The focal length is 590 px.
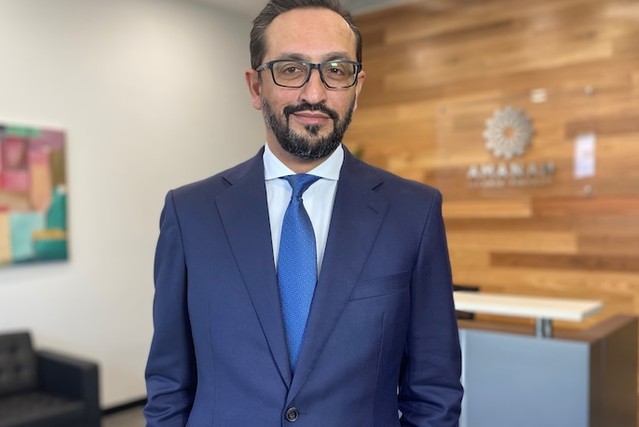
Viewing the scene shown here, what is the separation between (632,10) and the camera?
14.5 ft

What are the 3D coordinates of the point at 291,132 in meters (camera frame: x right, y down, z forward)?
(-0.06, -0.17, 1.23)

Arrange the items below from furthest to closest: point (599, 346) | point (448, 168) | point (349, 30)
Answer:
point (448, 168)
point (599, 346)
point (349, 30)

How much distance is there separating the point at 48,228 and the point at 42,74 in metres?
1.11

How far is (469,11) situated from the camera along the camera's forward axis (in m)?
5.28

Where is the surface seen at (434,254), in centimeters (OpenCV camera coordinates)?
(25, 9, 130)

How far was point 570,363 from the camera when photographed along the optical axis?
7.58 feet

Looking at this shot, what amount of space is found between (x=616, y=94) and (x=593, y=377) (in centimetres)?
291

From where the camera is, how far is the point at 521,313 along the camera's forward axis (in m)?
2.34

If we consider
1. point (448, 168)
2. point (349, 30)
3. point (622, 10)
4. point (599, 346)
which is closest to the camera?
point (349, 30)

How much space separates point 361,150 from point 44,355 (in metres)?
3.49

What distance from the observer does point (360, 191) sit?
131 cm

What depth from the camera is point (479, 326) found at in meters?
2.60

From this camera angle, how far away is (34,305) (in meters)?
4.18

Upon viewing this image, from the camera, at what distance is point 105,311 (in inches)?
183

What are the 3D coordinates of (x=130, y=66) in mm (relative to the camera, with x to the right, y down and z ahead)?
(-1553, -1207, 4858)

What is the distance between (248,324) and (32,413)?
2.84m

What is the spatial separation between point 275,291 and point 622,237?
4.05 metres

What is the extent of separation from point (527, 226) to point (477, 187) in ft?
1.81

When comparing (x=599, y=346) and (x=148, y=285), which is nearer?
(x=599, y=346)

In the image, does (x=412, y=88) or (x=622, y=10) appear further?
(x=412, y=88)

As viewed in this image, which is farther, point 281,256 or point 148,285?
point 148,285

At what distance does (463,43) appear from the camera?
5.33 m
